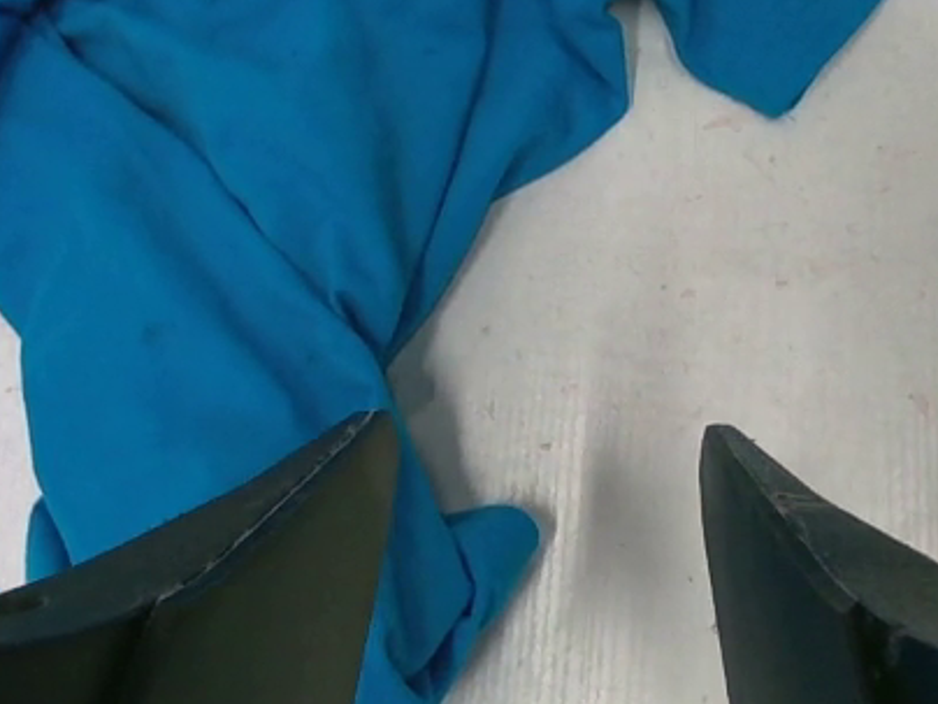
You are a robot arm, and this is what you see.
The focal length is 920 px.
Tell me how much farther the gripper must advance to line up with the blue cloth near (x=219, y=42). A rough figure will do. Spell it out. one hundred seventy-two millimetres
What's the sideways correction so the jaws line up with the blue cloth near (x=219, y=42)? A rough figure will do. Spell it out. left by one hundred ten millimetres
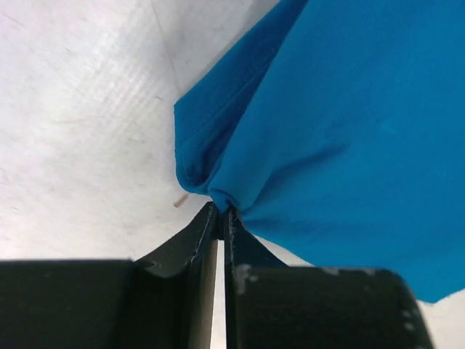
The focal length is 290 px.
Tell me how much farther the gripper must advance to line up with the blue cloth near (x=323, y=129). A rough figure will do. Spell it out. thirty millimetres
What's the sideways correction so the jaws line up with the blue cloth near (x=323, y=129)? A rough figure will do. Spell it out. right by fifty-one millimetres
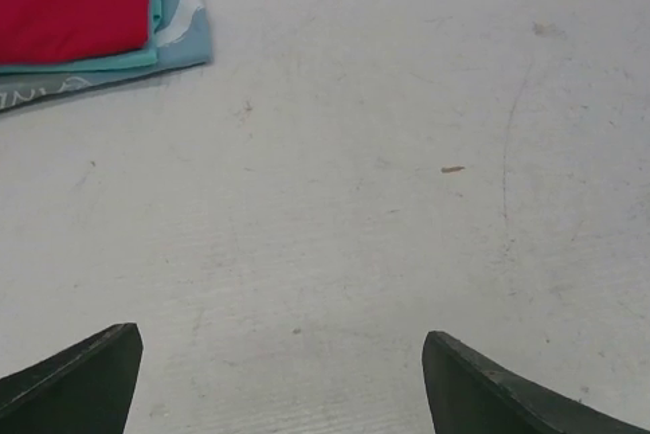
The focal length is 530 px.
Tell me how much farther the gripper must advance to line up with the light teal cloth near (x=143, y=58). A rough figure will do. Spell it out. two hundred sixteen millimetres
What's the sideways correction so the jaws line up with the light teal cloth near (x=143, y=58)? A rough figure will do. Spell it out. left by eighty-nine millimetres
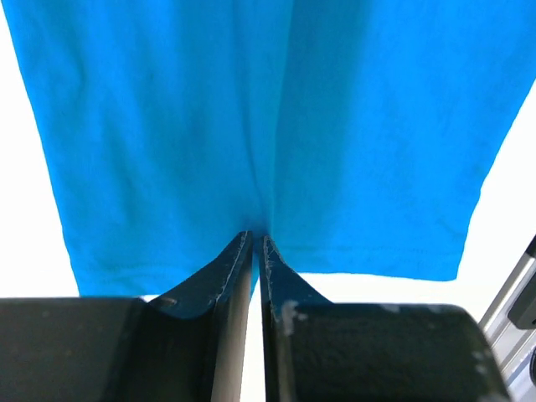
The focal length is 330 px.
Tell me how much farther the gripper must advance to line up with the blue cloth near (x=337, y=129). A rough figure will do. Spell it out. thirty-nine millimetres
What's the sideways correction so the jaws line up with the blue cloth near (x=337, y=129)? A rough figure will do. Spell it out. right by thirty-seven millimetres
